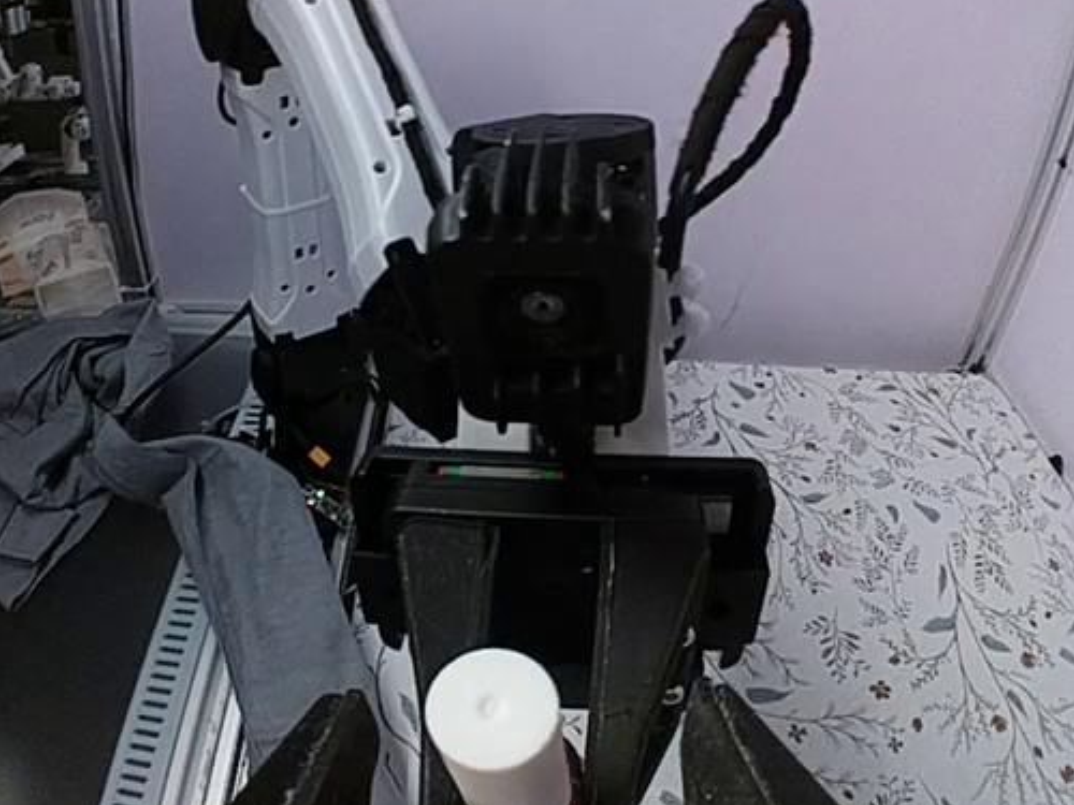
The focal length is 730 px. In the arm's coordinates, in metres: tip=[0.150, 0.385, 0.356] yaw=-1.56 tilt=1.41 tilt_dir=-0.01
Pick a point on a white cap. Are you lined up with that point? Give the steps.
White cap: pixel (495, 724)
Spot straight below the gripper: (523, 723)
Gap right in the image ≈ -0.005 m
Gap up in the image ≈ -0.011 m
Image right, in the arm's axes = (cos(yaw), sin(yaw)) = (cos(-1.56), sin(-1.56)) = (0.011, -1.000)
Image up, in the arm's axes = (-sin(yaw), cos(yaw)) = (1.000, 0.011)
Move = gap right · image right + gap up · image up = -0.005 · (0.011, -1.000) + (-0.011) · (1.000, 0.011) = (-0.011, 0.005) m
Target = tip + move = (0.150, 0.385) + (-0.011, 0.005) = (0.139, 0.390) m
Distance to move = √((-0.011)² + 0.005²) = 0.012 m
Lined up (within 0.02 m)? 0.012 < 0.02, so yes
